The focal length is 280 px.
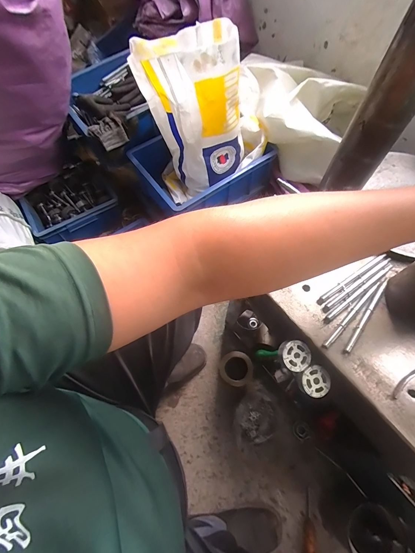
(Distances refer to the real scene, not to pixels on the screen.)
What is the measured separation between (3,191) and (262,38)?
1.066m

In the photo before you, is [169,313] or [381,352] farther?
[381,352]

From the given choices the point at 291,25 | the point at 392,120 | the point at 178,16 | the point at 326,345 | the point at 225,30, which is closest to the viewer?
the point at 392,120

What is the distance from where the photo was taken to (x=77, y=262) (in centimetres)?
20.9

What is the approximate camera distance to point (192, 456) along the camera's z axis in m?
0.759

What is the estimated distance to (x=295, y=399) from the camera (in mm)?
799

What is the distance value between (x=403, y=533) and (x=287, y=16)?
4.608 feet

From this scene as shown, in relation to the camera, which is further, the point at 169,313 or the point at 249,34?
the point at 249,34

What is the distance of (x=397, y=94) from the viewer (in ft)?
0.997

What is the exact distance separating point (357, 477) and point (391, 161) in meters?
0.746

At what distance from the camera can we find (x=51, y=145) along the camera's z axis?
0.814 meters

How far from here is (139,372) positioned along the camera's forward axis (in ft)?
1.513

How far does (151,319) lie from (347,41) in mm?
1026

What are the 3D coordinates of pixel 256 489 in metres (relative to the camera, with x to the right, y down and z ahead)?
(0.129, 0.555, 0.718)

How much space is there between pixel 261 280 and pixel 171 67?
586 millimetres

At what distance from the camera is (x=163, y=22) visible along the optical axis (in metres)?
0.838

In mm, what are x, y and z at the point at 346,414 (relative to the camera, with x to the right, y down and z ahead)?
(368, 366, 730)

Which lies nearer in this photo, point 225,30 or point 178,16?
point 225,30

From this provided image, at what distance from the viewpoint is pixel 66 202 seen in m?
1.035

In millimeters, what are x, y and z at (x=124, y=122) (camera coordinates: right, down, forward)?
(-229, -425, 761)

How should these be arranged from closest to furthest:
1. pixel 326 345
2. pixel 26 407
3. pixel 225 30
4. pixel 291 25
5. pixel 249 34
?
1. pixel 26 407
2. pixel 326 345
3. pixel 225 30
4. pixel 291 25
5. pixel 249 34

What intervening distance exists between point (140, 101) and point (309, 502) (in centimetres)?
124.8

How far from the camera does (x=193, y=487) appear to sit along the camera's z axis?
736mm
